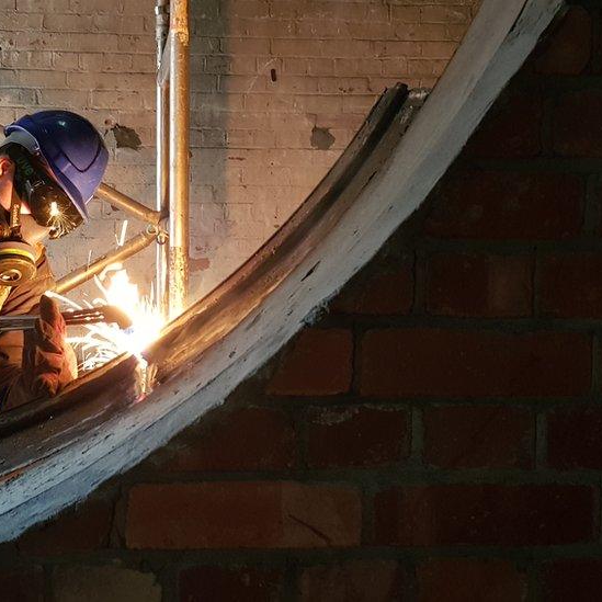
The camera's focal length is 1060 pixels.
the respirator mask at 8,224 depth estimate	1.95 meters
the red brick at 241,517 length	0.22 meters
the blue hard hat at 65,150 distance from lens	2.09 meters
